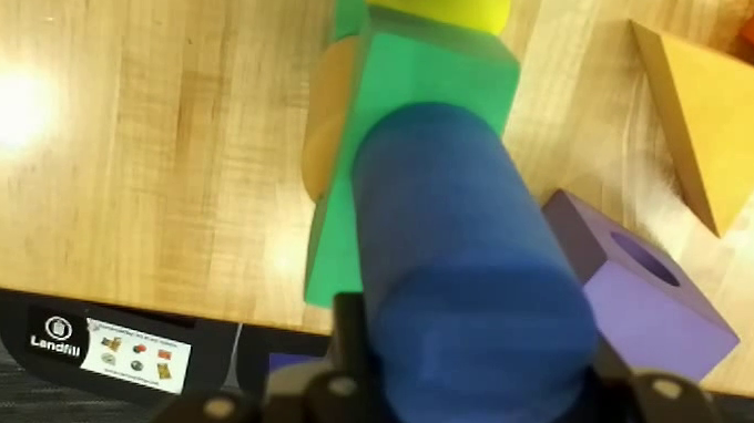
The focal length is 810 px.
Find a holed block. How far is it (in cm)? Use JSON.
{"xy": [661, 325], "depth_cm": 34.7}
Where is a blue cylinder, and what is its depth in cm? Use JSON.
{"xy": [484, 336], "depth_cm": 13.5}
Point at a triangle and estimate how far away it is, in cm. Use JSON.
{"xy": [731, 109], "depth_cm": 34.4}
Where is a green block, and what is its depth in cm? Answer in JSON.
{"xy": [425, 61], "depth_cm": 19.0}
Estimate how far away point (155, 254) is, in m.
0.428
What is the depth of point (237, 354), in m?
1.074
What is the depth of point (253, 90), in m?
0.389
